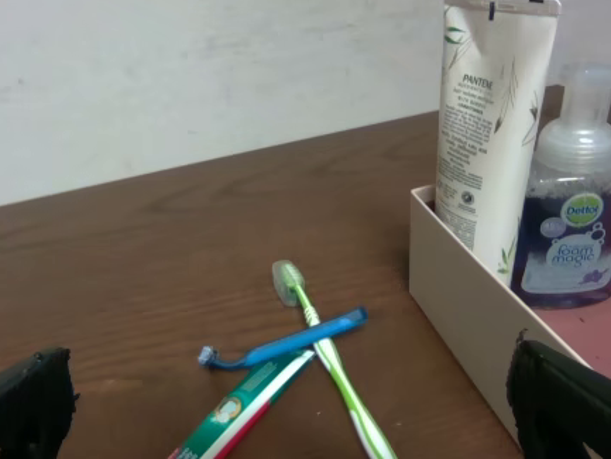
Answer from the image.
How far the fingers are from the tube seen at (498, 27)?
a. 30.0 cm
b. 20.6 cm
b
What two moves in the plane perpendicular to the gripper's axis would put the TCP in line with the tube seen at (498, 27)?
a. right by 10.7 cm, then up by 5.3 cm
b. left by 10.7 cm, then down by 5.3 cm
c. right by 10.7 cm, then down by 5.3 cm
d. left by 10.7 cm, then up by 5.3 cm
a
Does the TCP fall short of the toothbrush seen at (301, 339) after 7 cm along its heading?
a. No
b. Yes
b
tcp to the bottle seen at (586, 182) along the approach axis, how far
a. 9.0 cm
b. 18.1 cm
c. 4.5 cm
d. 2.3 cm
b
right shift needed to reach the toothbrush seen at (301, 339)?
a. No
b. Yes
b
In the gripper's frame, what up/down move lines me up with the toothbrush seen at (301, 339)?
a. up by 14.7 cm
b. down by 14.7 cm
b
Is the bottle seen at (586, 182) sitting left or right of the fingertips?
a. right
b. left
a
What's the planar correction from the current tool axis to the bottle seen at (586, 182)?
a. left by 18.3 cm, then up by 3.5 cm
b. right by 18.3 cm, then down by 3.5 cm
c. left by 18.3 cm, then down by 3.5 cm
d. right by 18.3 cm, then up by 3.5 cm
b
